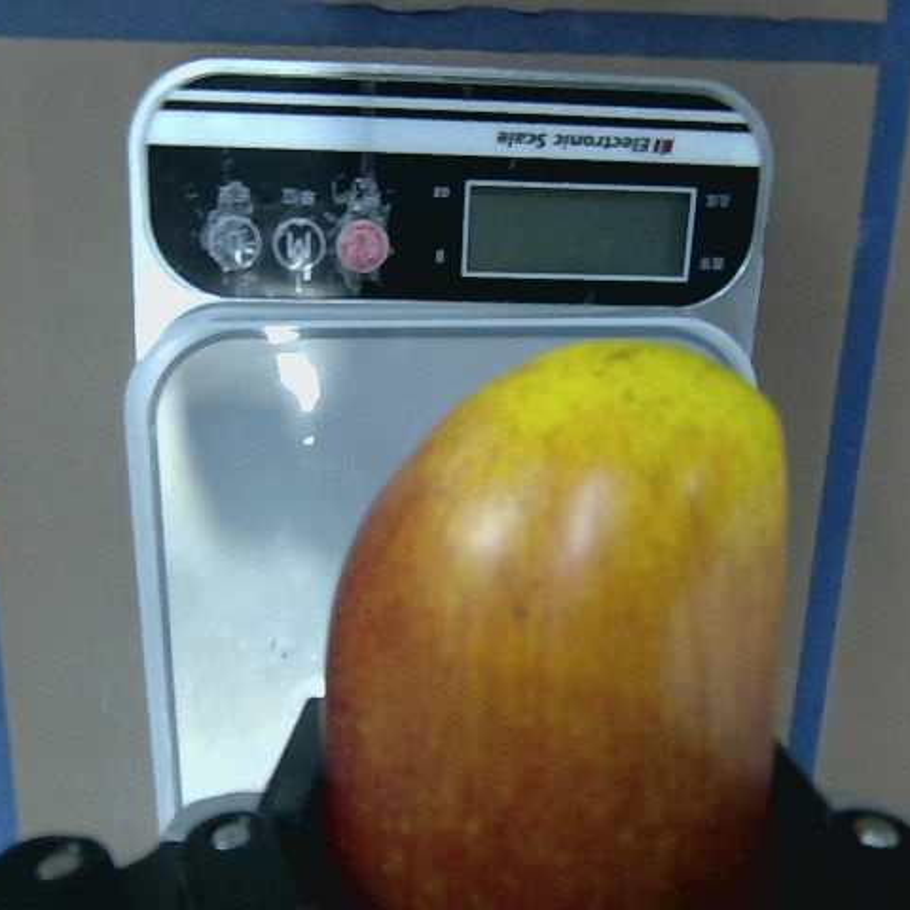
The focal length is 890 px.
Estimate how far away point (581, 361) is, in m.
0.119
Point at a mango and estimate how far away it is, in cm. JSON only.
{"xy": [567, 626], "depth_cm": 10.3}
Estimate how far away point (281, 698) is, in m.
0.254
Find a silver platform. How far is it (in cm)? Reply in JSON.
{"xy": [224, 569], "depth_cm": 24.4}
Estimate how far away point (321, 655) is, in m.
0.255
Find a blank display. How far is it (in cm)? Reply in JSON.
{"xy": [582, 234], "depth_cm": 22.7}
